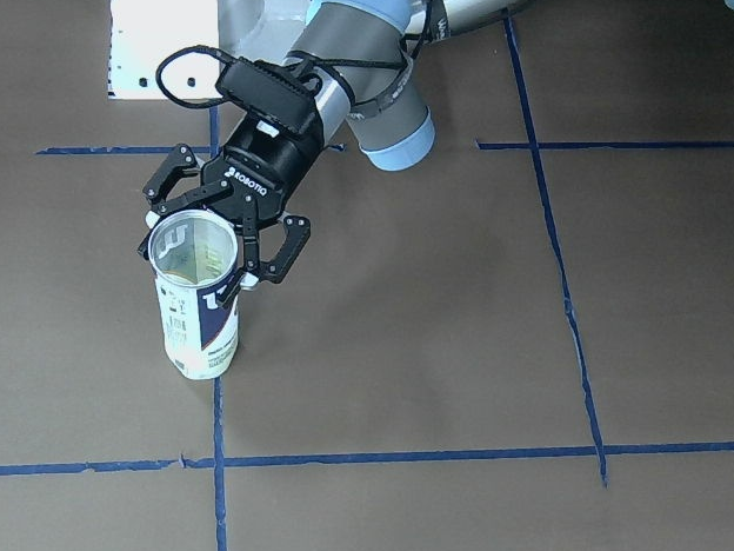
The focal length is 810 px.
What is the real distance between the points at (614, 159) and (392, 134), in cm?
38.1
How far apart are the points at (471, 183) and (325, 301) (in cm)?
25.1
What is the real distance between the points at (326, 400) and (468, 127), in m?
0.416
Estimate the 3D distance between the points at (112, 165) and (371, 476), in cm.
48.1
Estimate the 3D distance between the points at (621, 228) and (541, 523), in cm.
38.7
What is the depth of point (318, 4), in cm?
88.9
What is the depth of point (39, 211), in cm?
95.0
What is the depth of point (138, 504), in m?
0.814
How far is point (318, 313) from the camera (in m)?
0.914
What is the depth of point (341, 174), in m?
0.984
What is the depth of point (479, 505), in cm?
82.9
